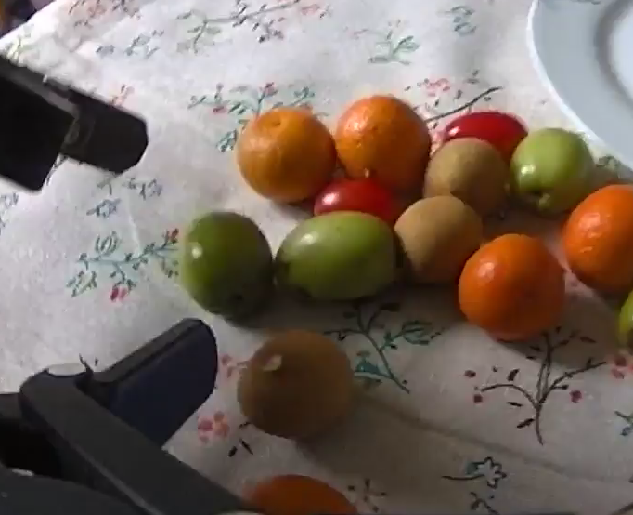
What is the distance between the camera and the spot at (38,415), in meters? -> About 0.084 m.
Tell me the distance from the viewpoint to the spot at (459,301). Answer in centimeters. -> About 18.1 cm.
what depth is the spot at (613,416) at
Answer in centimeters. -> About 16.3 cm.
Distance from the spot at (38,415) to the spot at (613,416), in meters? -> About 0.137 m.
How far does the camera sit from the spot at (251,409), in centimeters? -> About 16.8 cm.
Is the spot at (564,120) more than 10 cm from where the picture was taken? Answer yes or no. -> Yes.
